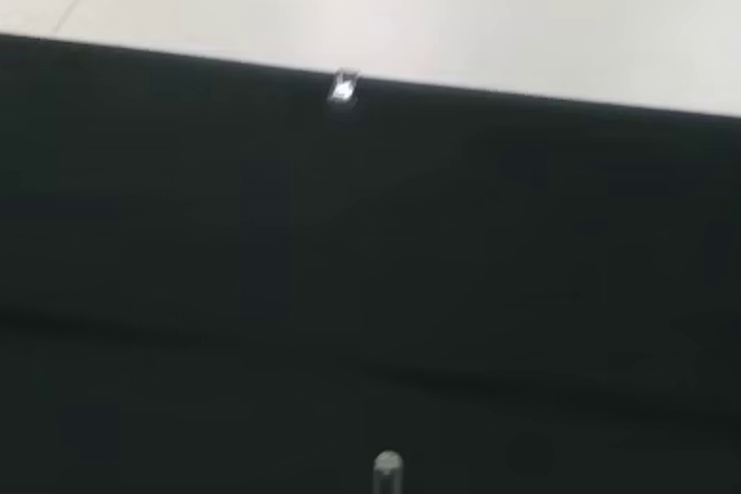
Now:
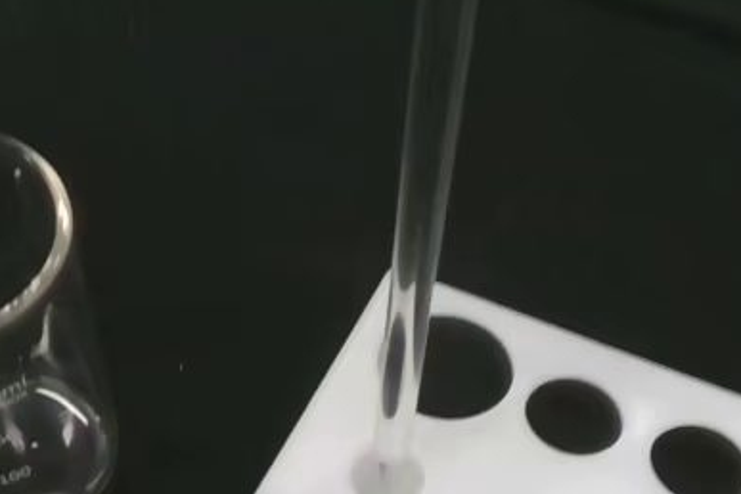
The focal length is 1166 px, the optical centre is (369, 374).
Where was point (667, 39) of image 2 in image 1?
[473, 390]
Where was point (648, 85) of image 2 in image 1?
[467, 425]
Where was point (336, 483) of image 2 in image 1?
out of view
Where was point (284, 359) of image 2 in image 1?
out of view
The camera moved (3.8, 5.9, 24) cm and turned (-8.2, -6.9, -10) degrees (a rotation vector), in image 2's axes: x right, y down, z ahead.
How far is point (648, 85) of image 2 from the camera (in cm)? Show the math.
Match in image 1: (467, 425)
Lens distortion: small
Without the rotation = (467, 425) rotated by (8.2, 6.9, 10) degrees = (615, 287)
Parallax in y = 287 - 85 = 202 px
Pixels from centre = 287 - 374 = -87 px
Depth = (focal length · move down - pixels from centre · move ahead) / parallax = (1166 · 5.9 - (-87) · 24) / 202 = (6879.4 - (-2088)) / 202 = 8967.4 / 202 = 44.4 cm
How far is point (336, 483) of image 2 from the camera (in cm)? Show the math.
Match in image 1: out of view, so can't triangulate
Depth ≈ 24.3 cm
